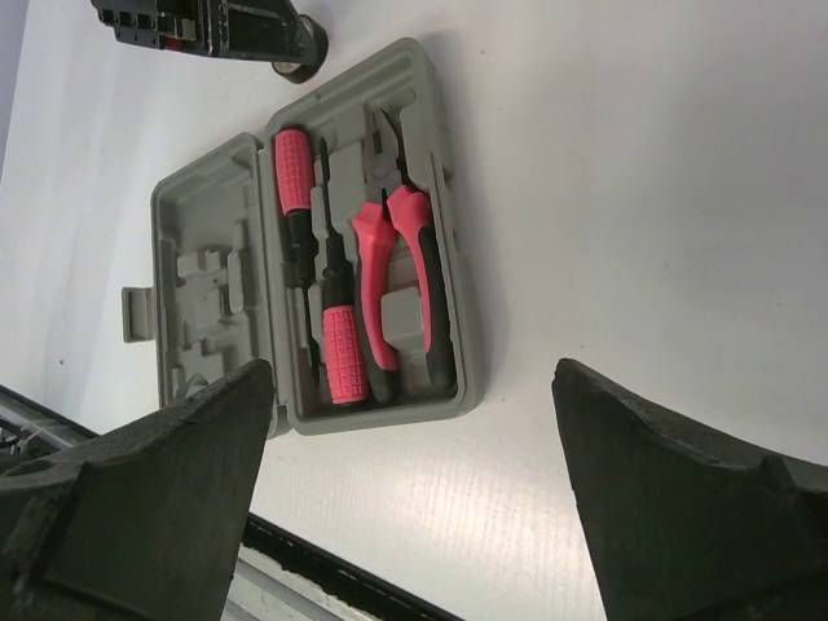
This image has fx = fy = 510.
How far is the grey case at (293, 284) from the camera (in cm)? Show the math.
True span ≈ 19.6 cm
Endpoints: (268, 123), (317, 433)
Apparent span = √((317 − 268)² + (433 − 123)²) = 314 px
Depth = focal length × true span / apparent span = 510 × 19.6 / 314 = 31.8 cm
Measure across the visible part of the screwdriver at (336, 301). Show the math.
True span ≈ 13.2 cm
Endpoints: (321, 180), (350, 402)
Apparent span = √((350 − 321)² + (402 − 180)²) = 224 px
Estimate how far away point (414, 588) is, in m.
0.265
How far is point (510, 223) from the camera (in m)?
0.253
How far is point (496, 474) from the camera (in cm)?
24.6
